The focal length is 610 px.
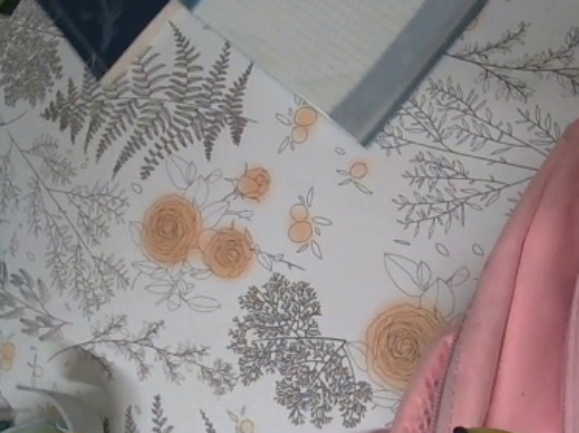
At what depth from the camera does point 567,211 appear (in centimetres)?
20.5

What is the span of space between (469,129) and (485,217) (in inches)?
1.67

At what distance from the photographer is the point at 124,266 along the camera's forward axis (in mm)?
349

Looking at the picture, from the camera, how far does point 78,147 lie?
381mm

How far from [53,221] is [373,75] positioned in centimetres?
21.8

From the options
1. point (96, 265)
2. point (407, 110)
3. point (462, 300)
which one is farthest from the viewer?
point (96, 265)

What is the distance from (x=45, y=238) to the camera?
14.90 inches

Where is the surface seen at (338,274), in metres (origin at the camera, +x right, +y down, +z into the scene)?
(0.024, 0.028, 0.297)

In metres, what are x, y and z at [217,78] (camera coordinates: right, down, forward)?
(-0.042, -0.079, 0.348)

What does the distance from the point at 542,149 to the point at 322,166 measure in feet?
0.34

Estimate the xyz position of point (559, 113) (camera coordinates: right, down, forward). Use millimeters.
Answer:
(119, -45, 270)

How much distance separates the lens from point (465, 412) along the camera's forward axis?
194 mm

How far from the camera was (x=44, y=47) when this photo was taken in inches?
16.20

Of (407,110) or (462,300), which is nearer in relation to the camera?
(462,300)

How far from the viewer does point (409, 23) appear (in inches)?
12.07

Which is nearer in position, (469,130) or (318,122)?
(469,130)

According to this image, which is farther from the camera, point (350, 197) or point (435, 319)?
point (350, 197)

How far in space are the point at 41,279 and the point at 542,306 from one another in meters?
0.30

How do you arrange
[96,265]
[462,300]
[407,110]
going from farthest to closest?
1. [96,265]
2. [407,110]
3. [462,300]

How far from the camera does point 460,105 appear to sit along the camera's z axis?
289mm

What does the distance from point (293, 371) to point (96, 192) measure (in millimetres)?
167

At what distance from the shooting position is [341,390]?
0.28m

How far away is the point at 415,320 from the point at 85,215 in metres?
0.21
